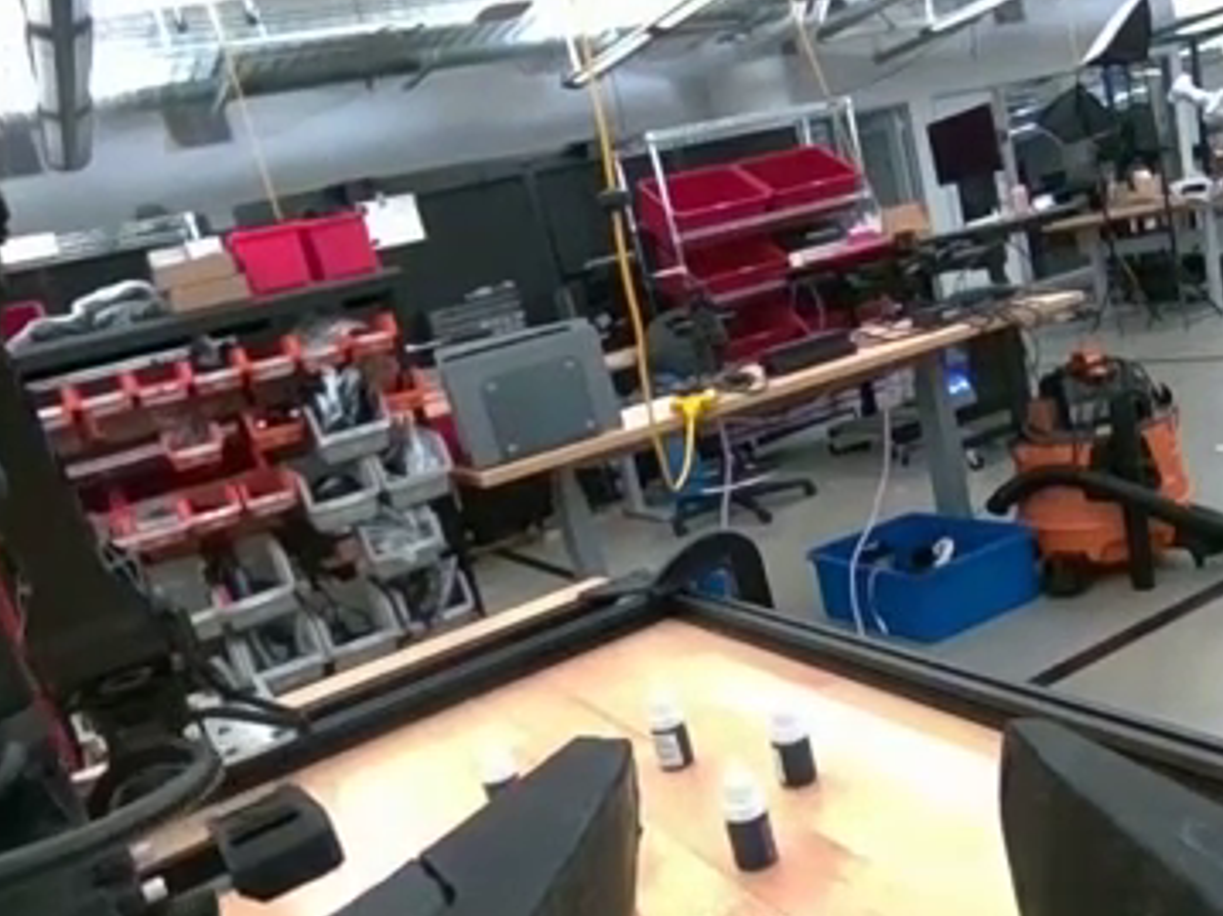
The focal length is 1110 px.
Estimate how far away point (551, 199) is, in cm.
449.3
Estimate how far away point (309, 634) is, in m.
2.294
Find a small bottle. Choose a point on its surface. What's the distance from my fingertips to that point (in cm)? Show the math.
Where the fingertips would meet: at (823, 761), depth ≈ 10.9 cm
Small bottle: at (753, 839), depth ≈ 46.9 cm
Forward = object depth − fingertip depth = 46.9 − 10.9 = 36.0 cm
Right of the fingertips ≈ 0.5 cm
Down from the fingertips ≈ 9.4 cm
Straight-line distance = √(forward² + right² + down²) = √(36.0² + 0.5² + 9.4²) = 37.2 cm
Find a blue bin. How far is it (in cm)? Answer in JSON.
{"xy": [934, 603], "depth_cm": 283.2}
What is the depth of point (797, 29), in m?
5.024
